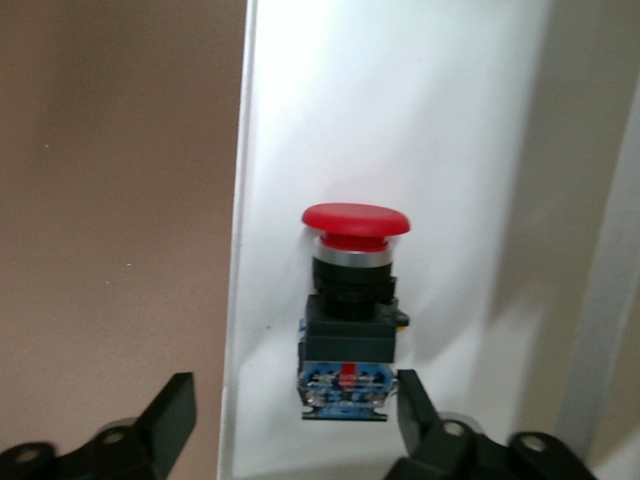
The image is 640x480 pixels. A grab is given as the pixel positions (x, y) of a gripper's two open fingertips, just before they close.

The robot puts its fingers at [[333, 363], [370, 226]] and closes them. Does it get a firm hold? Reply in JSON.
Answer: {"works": false, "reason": "too_narrow"}

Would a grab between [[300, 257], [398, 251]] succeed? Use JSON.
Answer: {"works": true}

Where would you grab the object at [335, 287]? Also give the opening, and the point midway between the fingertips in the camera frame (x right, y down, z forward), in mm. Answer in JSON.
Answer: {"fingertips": [[284, 305], [412, 308]], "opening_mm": 71, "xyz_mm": [15, 36, 212]}

